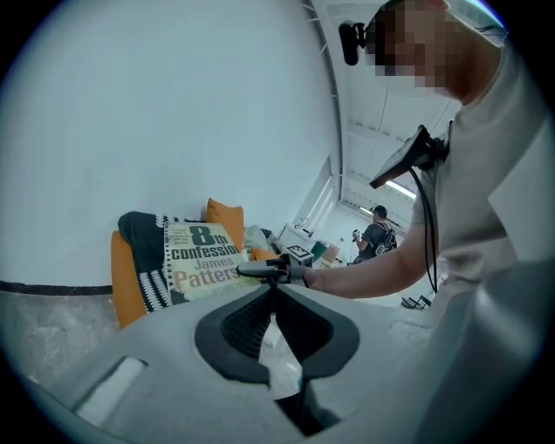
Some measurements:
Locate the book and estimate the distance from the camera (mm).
(203, 256), 251 mm
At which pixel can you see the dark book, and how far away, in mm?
not in this picture
